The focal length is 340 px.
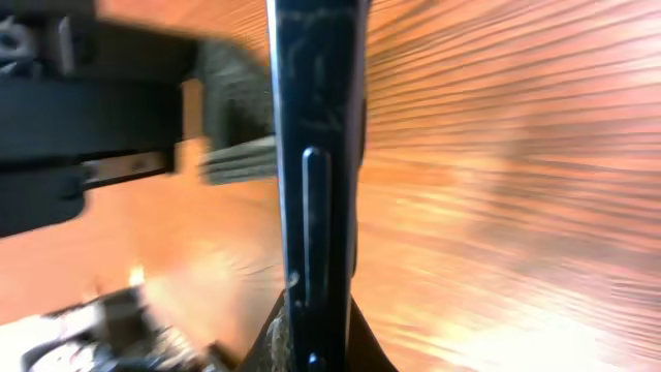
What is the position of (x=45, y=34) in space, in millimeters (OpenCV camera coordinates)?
(-89, -47, 105)

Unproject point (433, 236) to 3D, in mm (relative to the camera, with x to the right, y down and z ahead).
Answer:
(91, 44, 286)

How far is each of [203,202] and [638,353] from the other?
21.26 inches

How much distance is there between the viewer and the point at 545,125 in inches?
8.65

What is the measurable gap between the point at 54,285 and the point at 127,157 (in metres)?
0.87

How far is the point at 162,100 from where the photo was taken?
0.15 m

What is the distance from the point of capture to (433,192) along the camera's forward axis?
28.0 centimetres

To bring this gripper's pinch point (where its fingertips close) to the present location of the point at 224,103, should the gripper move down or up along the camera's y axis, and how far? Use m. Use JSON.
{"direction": "up", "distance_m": 0.070}

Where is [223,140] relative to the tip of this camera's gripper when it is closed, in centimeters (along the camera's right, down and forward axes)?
(-4.6, -5.5, 5.4)

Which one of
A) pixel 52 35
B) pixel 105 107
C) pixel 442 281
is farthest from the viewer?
pixel 442 281

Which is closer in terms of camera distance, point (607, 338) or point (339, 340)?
point (339, 340)

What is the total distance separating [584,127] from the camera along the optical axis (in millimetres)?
206

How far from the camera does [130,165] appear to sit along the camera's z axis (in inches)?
5.97

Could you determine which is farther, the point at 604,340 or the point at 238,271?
the point at 238,271

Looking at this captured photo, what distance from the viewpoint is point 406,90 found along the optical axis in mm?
283

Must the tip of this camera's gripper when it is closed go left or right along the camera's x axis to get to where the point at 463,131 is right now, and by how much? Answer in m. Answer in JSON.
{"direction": "right", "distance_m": 0.104}

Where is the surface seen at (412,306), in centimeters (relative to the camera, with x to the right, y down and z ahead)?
(7.9, 11.3, 31.1)

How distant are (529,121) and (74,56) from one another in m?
0.25

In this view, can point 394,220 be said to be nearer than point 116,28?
No

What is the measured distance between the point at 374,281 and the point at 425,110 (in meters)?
0.17

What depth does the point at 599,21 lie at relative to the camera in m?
0.19

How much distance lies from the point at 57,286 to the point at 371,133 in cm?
87.3

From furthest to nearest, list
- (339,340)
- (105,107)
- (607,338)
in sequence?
(607,338) → (105,107) → (339,340)

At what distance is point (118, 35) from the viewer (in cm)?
11.9

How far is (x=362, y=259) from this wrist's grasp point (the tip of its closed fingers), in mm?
256

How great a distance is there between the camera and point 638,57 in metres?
0.19

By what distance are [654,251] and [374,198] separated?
0.642 feet
